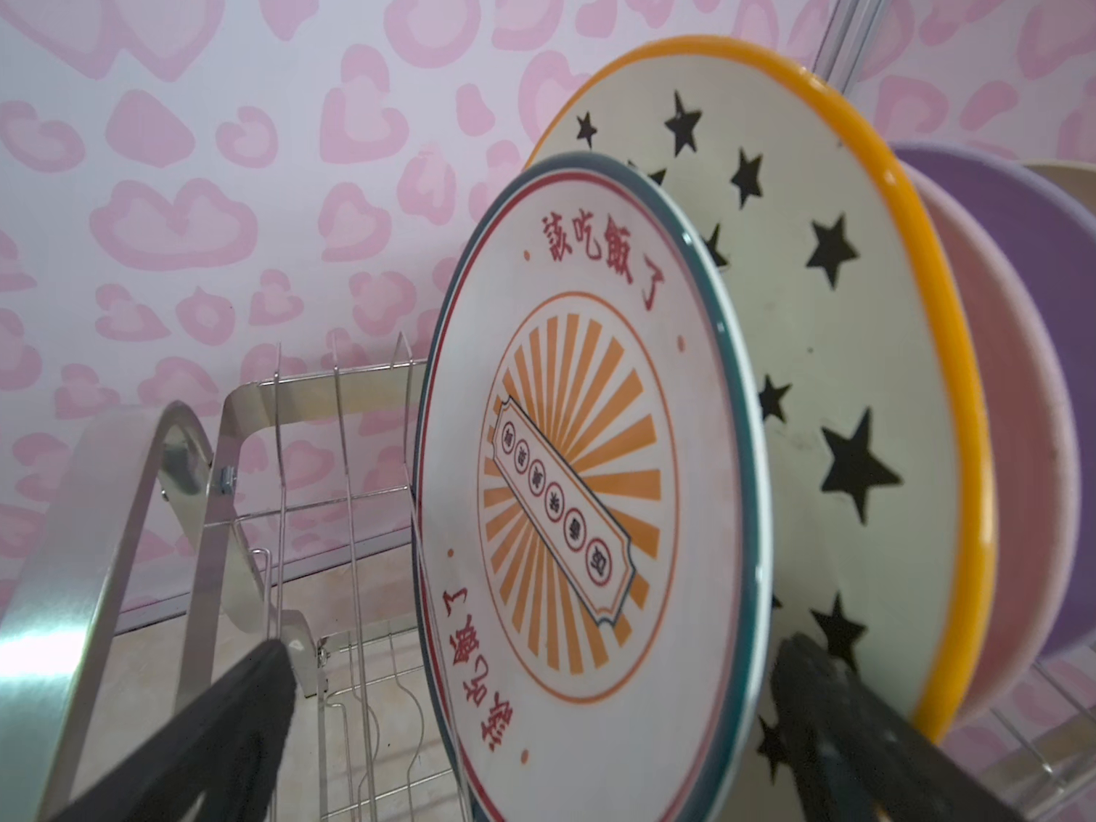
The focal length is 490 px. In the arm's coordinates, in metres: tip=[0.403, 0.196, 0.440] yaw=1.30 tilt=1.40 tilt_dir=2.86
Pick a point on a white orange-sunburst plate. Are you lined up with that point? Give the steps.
White orange-sunburst plate: pixel (591, 466)
Where the gripper would land if lowered straight down: (514, 807)
Offset right in the picture ≈ 0.016 m
Offset up in the picture ≈ 0.053 m
Picture right, in the arm's axes = (cos(yaw), sin(yaw)) = (cos(1.30), sin(1.30)) = (0.267, 0.964)
Picture up, in the arm's axes = (-sin(yaw), cos(yaw)) = (-0.964, 0.267)
Move = offset right · picture right + offset up · picture up = 0.016 · (0.267, 0.964) + 0.053 · (-0.964, 0.267) = (-0.047, 0.030) m
New position = tip + move = (0.403, 0.196) + (-0.047, 0.030) = (0.356, 0.226) m
Length of the move = √((-0.047)² + 0.030²) = 0.056 m
Lined up (within 0.02 m)? 0.056 ≥ 0.02, so no
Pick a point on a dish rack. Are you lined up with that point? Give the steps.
Dish rack: pixel (141, 457)
Where the gripper would land if lowered straight down: (514, 807)
Offset right in the picture ≈ -0.121 m
Offset up in the picture ≈ 0.062 m
Picture right, in the arm's axes = (cos(yaw), sin(yaw)) = (cos(1.30), sin(1.30)) = (0.267, 0.964)
Picture up, in the arm's axes = (-sin(yaw), cos(yaw)) = (-0.964, 0.267)
Move = offset right · picture right + offset up · picture up = -0.121 · (0.267, 0.964) + 0.062 · (-0.964, 0.267) = (-0.092, -0.100) m
New position = tip + move = (0.403, 0.196) + (-0.092, -0.100) = (0.311, 0.096) m
Length of the move = √((-0.092)² + (-0.100)²) = 0.136 m
Lined up (within 0.02 m)? 0.136 ≥ 0.02, so no
